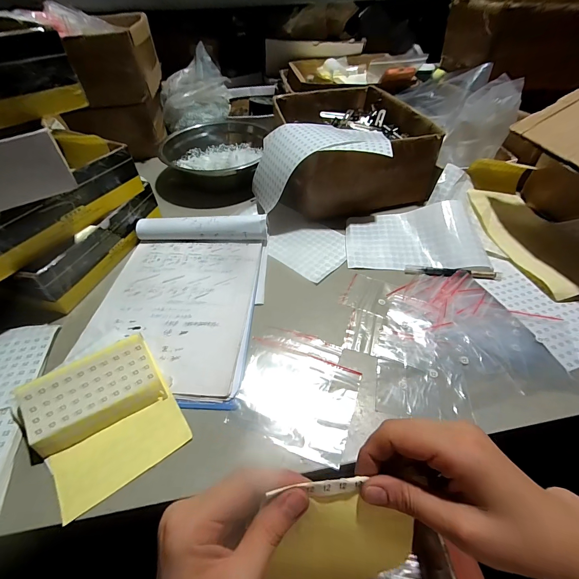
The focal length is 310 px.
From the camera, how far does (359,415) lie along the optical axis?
1.081 feet

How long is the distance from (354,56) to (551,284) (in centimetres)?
79.8

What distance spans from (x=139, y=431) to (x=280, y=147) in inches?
18.31

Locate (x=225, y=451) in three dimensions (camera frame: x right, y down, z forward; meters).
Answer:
(-0.064, 0.161, 0.305)

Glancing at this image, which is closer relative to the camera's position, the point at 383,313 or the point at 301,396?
the point at 301,396

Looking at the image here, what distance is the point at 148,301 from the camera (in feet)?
1.42

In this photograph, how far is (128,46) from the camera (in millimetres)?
583

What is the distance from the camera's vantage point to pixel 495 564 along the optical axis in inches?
6.97

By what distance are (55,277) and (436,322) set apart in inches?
19.76

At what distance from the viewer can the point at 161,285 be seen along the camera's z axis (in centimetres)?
45.6

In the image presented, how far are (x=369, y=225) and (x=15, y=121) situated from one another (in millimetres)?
489

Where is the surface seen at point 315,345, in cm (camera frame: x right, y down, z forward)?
(3.4, 7.1, 39.1)

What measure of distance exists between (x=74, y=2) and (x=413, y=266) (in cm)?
95.9

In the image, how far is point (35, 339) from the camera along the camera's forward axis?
0.39 metres

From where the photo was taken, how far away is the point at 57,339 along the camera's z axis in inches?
15.67

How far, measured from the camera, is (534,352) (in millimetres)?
372

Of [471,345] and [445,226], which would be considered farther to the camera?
[445,226]

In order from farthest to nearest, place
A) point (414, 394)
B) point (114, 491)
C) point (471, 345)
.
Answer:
point (471, 345) > point (414, 394) > point (114, 491)

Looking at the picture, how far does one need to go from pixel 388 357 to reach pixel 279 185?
319 millimetres

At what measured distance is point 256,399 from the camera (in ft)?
1.11

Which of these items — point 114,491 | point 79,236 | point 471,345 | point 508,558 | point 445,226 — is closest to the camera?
point 508,558

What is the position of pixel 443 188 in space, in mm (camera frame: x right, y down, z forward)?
(270, -178, 538)
